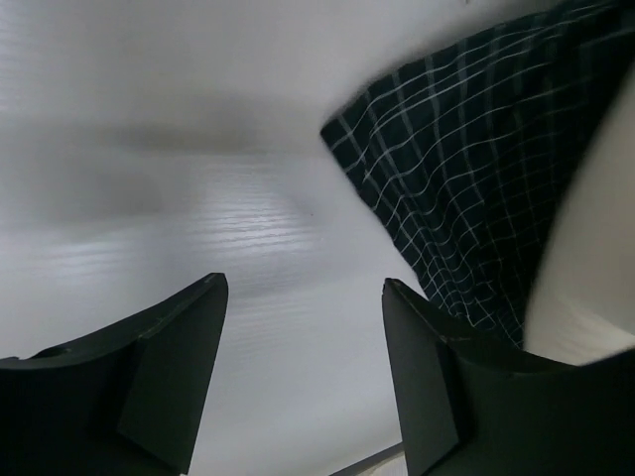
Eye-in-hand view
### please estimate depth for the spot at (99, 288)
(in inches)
6.6 in from the camera.

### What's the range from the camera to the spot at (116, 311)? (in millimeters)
Roughly 177 mm from the viewpoint.

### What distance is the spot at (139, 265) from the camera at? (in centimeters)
About 17.2 cm.

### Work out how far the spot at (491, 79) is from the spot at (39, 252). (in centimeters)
Roughly 23.4 cm in a straight line.

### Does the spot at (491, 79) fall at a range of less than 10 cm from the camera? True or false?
False

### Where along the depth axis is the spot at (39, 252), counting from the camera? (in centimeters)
It's 14.9 cm away.

